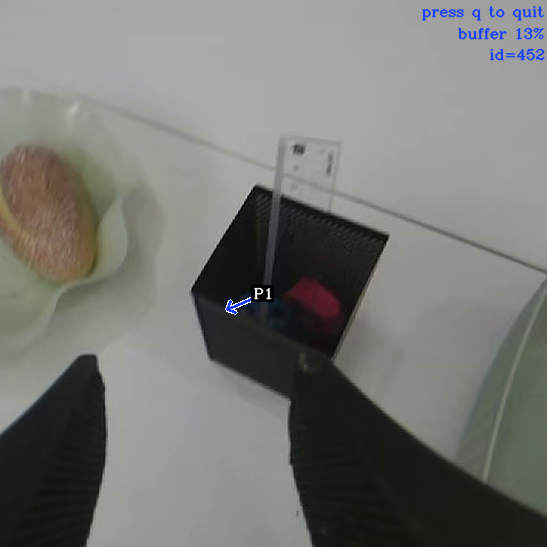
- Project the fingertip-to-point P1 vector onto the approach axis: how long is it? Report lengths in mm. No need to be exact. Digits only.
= 126
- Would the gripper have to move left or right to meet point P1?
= right
